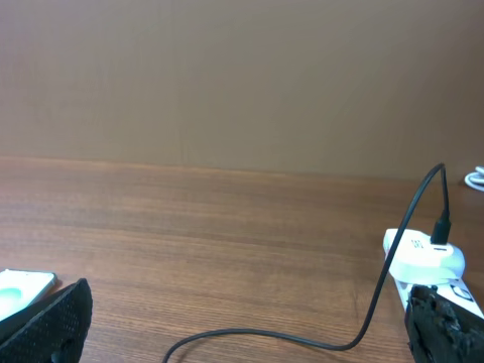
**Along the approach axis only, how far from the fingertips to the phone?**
0.190 meters

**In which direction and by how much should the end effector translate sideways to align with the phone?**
left 0.248 meters

